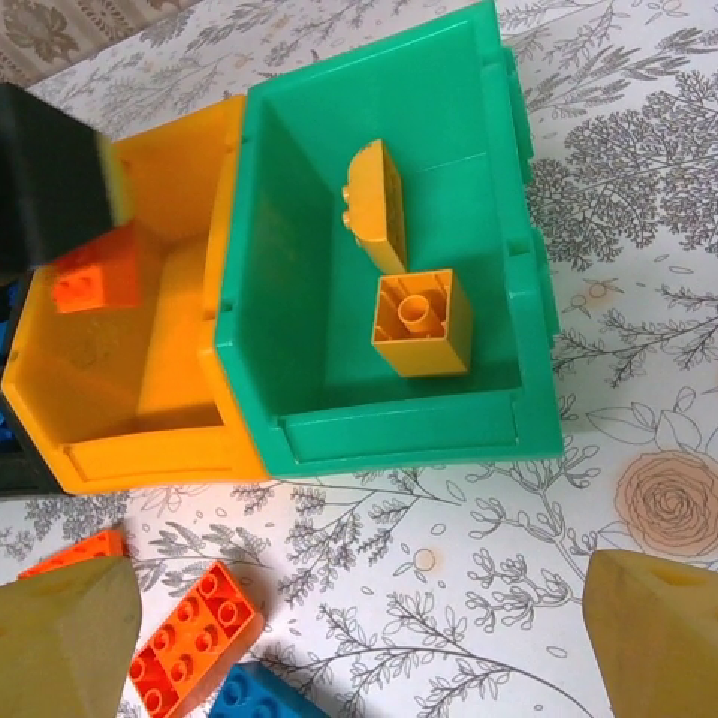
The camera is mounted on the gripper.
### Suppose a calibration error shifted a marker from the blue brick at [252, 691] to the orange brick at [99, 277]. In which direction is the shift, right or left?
left

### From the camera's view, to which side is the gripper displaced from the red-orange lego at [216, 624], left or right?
right

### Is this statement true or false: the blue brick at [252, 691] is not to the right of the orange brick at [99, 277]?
false

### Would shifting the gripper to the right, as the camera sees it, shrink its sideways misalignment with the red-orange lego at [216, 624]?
no

